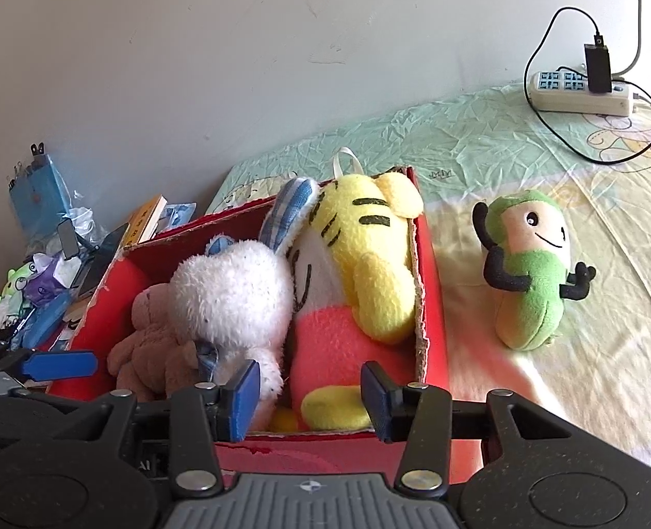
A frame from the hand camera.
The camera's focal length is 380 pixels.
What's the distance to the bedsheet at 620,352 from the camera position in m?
about 0.223 m

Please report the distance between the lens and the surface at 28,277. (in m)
about 0.748 m

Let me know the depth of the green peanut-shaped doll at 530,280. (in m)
about 0.239 m

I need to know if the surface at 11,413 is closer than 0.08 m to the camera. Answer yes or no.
no

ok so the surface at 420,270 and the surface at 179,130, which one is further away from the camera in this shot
the surface at 179,130

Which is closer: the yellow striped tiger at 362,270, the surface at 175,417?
the surface at 175,417

